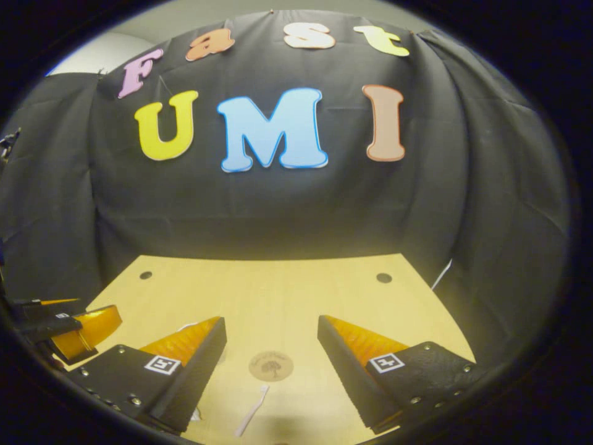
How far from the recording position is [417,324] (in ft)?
1.212

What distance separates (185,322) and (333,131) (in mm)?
769

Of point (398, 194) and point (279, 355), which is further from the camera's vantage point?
point (398, 194)

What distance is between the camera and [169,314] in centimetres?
42.3

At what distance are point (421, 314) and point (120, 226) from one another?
1299 millimetres

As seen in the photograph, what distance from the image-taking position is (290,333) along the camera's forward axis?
400mm

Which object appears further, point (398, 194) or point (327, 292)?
point (398, 194)

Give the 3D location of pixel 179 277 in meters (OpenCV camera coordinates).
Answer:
(-0.421, 0.226, 0.604)

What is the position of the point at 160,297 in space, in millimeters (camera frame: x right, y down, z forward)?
(-431, 276, 487)

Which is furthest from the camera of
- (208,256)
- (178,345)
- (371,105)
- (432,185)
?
(208,256)

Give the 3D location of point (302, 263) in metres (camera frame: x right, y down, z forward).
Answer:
(0.023, 0.168, 0.701)

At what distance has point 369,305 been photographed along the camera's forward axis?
1.543 ft

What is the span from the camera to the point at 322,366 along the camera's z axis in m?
0.304

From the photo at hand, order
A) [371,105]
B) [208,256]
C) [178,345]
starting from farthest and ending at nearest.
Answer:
1. [208,256]
2. [371,105]
3. [178,345]

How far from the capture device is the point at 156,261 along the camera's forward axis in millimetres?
708

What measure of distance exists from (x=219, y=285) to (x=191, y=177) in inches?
17.51

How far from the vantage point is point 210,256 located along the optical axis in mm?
768

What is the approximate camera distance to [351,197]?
656 millimetres

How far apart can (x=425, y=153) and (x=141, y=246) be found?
132.7 centimetres

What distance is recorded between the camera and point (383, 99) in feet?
1.645

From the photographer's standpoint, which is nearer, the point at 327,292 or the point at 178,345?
the point at 178,345

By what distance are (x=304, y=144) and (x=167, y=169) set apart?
1.712ft

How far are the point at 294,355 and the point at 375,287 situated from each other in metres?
0.331
